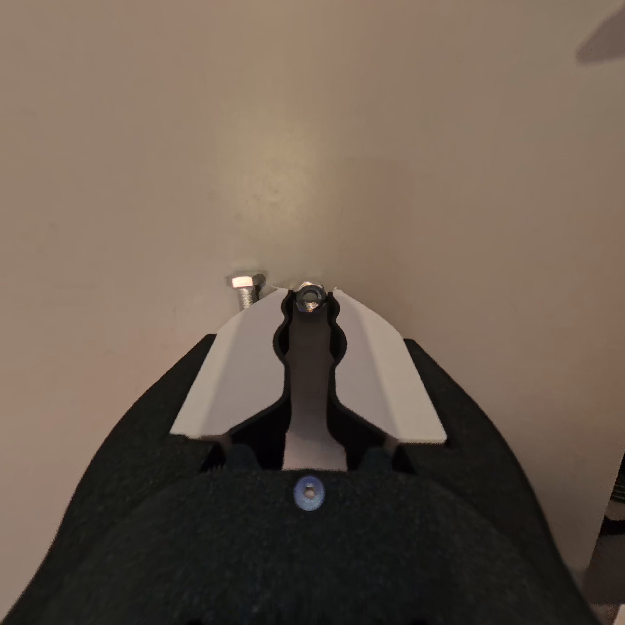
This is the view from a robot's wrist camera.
farthest of point (540, 286) and the grey table at (304, 152): point (540, 286)
real distance point (237, 159) to the grey table at (304, 152): 0.034 m
point (540, 286) → point (189, 139) length: 0.215 m
distance from camera to the silver hex bolt at (246, 287): 0.133 m
distance from camera to the small silver nut at (309, 299): 0.141 m
